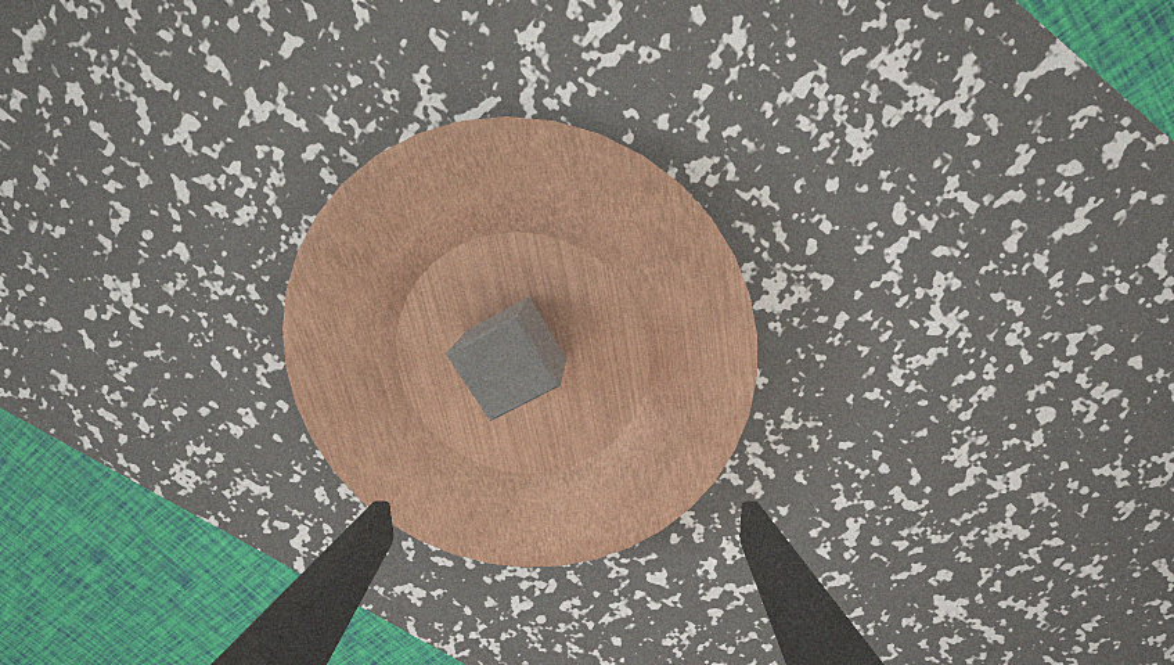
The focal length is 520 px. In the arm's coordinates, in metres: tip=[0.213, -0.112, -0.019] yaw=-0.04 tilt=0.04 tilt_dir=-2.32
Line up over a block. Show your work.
Block: at (508, 359)
Going straight down, the gripper lands at: (580, 404)
Offset right in the image ≈ -0.024 m
Offset up in the image ≈ 0.032 m
Image right, in the arm's axes = (cos(yaw), sin(yaw)) = (cos(-0.04), sin(-0.04)) = (0.999, -0.040)
Image up, in the arm's axes = (-sin(yaw), cos(yaw)) = (0.040, 0.999)
Move = offset right · image right + offset up · image up = -0.024 · (0.999, -0.040) + 0.032 · (0.040, 0.999) = (-0.023, 0.033) m
Goal = tip + move = (0.213, -0.112) + (-0.023, 0.033) = (0.190, -0.079) m
Length of the move = √((-0.023)² + 0.033²) = 0.040 m
Lined up before moving (within 0.02 m)? 0.040 ≥ 0.02, so no
